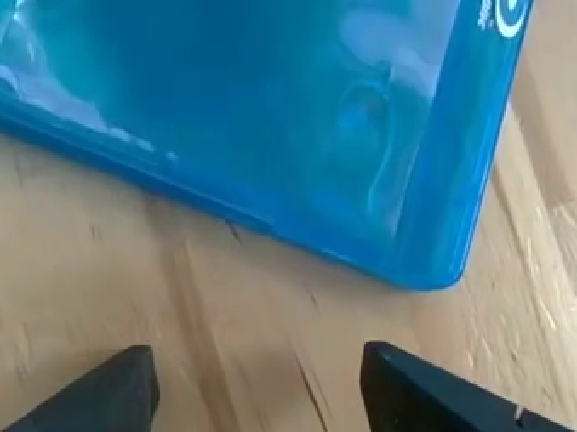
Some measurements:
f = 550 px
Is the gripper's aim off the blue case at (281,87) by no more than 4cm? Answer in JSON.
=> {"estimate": false}
